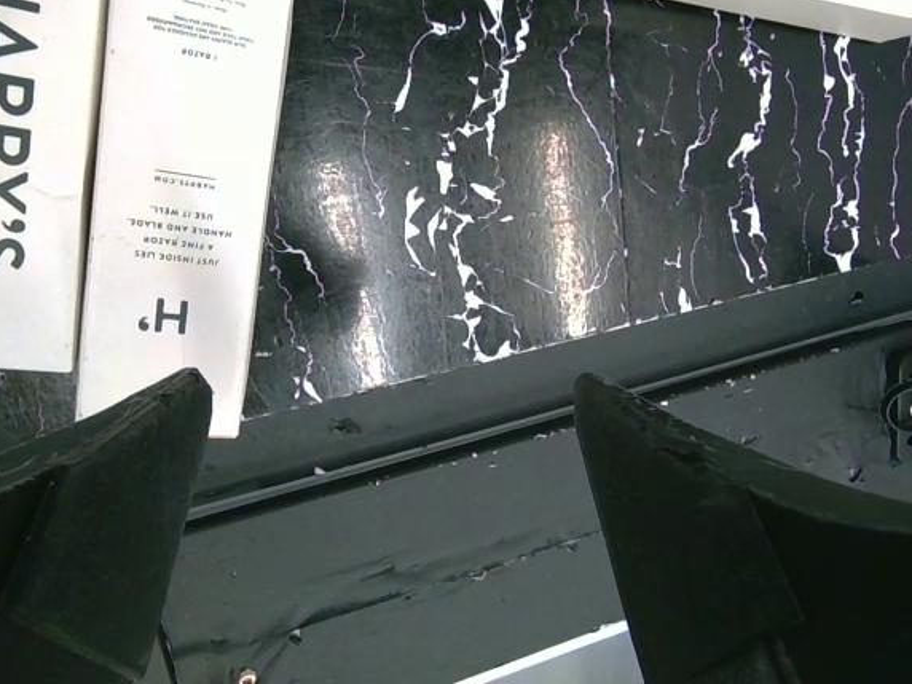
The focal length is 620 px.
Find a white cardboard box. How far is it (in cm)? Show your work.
Location: (198, 26)
Edge pixels: (97, 176), (267, 190)
Size in the image = sqrt((267 - 97)^2 + (190 - 176)^2) = 171 px
True size: about 5.5 cm
Depth = focal length * true size / size in the image = 620 * 5.5 / 171 = 19.9 cm
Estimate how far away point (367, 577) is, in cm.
29.1
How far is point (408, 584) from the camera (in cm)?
29.6
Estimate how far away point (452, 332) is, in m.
0.28
